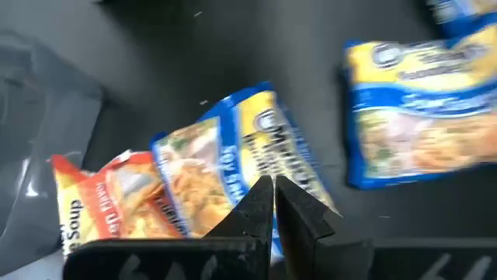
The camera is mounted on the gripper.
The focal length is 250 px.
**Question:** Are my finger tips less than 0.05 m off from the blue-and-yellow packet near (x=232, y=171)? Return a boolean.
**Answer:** False

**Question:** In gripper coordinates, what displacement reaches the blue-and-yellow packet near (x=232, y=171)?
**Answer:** 0.024 m left, 0.033 m down, 0.080 m forward

